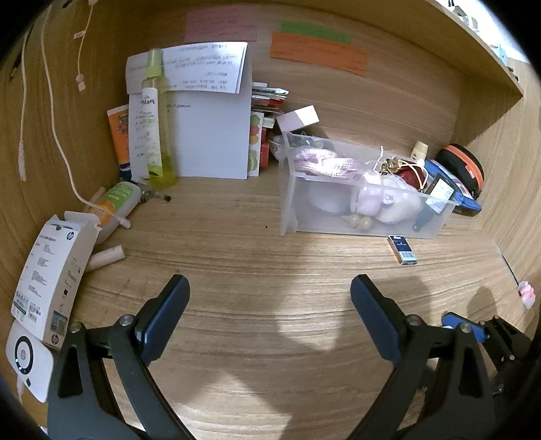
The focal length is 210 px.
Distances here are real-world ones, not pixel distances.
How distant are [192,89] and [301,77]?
0.23 meters

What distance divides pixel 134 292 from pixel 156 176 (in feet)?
0.64

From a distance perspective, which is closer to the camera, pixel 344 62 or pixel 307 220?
pixel 307 220

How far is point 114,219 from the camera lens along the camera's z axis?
0.665 feet

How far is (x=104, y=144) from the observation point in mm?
234

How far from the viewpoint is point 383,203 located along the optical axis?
0.699 feet

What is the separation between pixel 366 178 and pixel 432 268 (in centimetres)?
15.2

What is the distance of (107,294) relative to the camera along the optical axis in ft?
0.47

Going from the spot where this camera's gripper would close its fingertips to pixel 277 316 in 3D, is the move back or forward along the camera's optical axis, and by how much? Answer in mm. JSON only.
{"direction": "forward", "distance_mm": 28}

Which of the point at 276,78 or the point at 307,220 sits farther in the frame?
the point at 276,78

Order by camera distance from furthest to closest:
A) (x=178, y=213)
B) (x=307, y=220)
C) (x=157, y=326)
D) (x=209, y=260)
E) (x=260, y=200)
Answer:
(x=260, y=200)
(x=178, y=213)
(x=307, y=220)
(x=209, y=260)
(x=157, y=326)

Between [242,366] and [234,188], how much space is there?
0.25 meters

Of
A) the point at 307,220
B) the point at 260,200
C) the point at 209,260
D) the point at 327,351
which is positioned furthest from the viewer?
the point at 260,200

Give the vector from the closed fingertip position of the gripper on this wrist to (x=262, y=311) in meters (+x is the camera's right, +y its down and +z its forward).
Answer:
(-0.006, 0.042, 0.030)

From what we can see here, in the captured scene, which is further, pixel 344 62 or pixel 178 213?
pixel 344 62

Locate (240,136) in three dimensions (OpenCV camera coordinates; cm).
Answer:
(-4.5, -12.5, 29.7)

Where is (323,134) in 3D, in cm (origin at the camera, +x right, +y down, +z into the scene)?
(11.7, -18.5, 41.9)

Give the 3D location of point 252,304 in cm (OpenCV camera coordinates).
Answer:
(-1.5, 7.2, 16.5)

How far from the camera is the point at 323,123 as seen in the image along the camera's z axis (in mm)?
404

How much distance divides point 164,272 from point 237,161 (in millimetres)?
209

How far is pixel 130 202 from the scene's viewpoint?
231 mm

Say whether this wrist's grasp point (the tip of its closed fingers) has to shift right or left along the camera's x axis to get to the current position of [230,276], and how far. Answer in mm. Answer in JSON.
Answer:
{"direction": "left", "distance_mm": 37}

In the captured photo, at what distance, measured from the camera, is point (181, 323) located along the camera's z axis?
141 millimetres

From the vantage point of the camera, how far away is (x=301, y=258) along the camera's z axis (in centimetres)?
21.3

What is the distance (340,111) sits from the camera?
386mm

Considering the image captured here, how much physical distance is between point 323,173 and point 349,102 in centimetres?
30.1

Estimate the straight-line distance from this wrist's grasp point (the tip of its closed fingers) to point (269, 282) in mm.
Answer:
60
